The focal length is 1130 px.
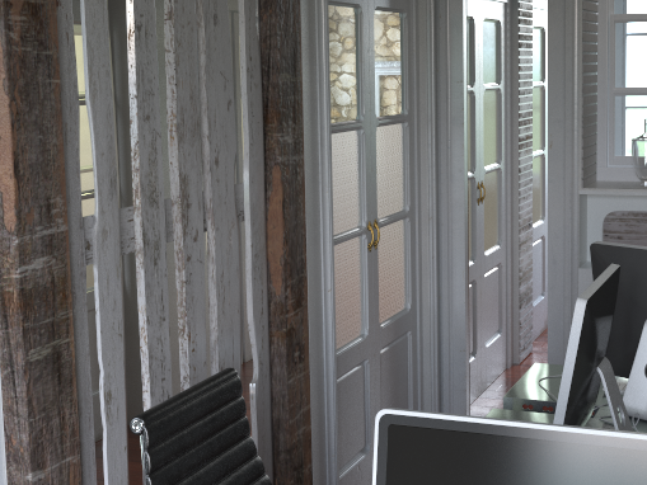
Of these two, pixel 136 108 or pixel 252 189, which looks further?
pixel 252 189

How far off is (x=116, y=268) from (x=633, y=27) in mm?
3021

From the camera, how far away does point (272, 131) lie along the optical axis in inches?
140

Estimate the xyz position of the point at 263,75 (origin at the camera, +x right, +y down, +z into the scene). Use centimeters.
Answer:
(-19, -53, 355)

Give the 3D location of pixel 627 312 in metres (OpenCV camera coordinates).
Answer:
(0.88, 0.20, 3.24)

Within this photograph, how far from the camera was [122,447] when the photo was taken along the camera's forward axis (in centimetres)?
290

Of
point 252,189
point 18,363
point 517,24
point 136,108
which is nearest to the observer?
point 18,363

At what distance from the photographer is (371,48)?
437cm

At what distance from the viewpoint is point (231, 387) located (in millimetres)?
2705

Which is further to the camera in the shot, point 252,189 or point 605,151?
point 605,151

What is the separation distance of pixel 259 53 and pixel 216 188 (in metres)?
0.49

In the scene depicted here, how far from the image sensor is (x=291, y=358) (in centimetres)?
370

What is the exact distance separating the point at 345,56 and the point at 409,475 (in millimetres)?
2663

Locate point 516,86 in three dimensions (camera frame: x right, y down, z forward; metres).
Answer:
(1.10, -0.89, 6.34)

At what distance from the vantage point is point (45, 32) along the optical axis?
8.11 feet

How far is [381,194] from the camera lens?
4.58 meters

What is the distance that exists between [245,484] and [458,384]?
102 inches

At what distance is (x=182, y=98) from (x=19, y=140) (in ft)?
2.45

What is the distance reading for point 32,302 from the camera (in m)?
2.48

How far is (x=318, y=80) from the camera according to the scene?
3.79 m

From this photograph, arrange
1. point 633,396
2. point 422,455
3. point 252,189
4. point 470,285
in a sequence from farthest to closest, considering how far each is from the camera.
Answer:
1. point 470,285
2. point 252,189
3. point 633,396
4. point 422,455

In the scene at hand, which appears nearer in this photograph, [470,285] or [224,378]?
[224,378]

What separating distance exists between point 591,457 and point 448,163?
3.47 m
